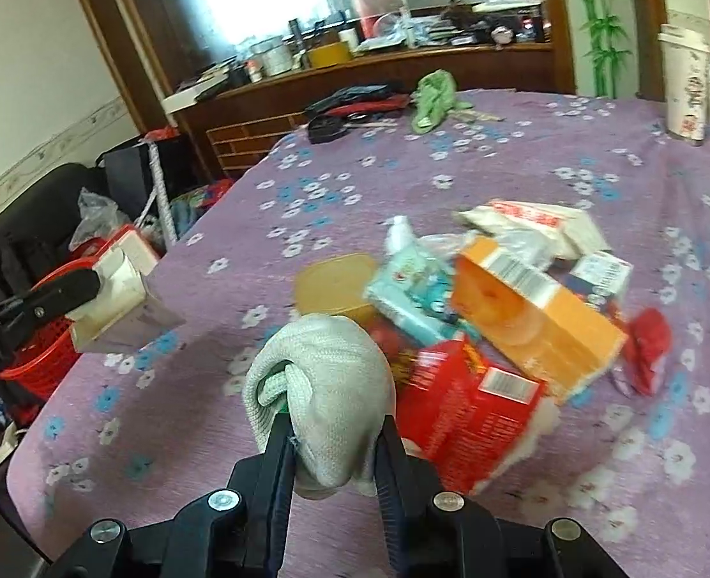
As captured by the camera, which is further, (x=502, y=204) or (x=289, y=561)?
(x=502, y=204)

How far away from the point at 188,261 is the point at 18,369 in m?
0.245

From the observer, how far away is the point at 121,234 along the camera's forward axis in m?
0.978

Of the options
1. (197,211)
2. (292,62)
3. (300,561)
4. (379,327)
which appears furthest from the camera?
(197,211)

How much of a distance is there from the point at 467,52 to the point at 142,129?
4.146 ft

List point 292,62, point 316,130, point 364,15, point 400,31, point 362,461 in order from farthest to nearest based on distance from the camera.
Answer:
point 292,62 > point 364,15 > point 400,31 > point 316,130 > point 362,461

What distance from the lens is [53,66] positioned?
1.080 metres

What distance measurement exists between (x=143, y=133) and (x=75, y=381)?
54.68 inches

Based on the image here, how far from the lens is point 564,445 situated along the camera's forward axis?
18.0cm

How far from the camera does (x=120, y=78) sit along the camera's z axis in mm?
1179

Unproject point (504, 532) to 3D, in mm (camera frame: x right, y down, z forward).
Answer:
(31, 48, 64)

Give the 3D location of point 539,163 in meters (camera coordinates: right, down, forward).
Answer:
(0.225, -0.155, 0.422)

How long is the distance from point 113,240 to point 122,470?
0.947 meters

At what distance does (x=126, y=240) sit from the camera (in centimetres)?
96.4

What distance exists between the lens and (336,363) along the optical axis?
0.354 ft

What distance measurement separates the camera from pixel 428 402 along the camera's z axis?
18.9 cm

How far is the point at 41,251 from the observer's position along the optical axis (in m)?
0.783

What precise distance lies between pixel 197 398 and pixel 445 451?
0.608 ft

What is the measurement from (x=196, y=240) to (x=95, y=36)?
1.375 meters

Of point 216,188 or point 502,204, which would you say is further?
point 216,188

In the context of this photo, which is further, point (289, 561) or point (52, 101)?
point (52, 101)

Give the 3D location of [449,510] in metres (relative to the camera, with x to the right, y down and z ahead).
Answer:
(0.020, 0.043, 0.067)

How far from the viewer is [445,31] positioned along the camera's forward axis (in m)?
0.775
